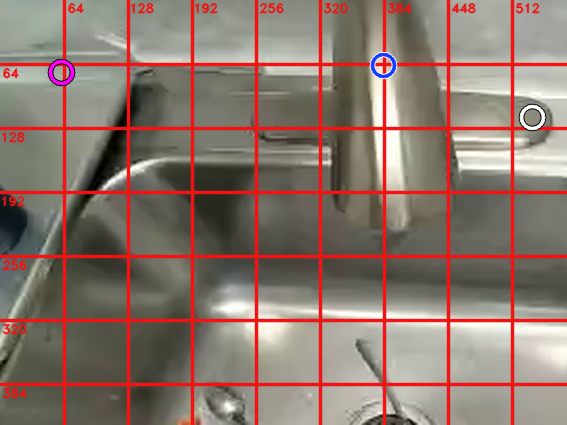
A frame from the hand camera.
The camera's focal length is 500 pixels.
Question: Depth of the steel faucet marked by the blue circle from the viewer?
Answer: 19.2 cm

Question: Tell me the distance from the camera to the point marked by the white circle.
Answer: 40.8 cm

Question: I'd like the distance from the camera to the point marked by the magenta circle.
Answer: 58.2 cm

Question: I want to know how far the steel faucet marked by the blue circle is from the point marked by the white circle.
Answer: 27.6 cm

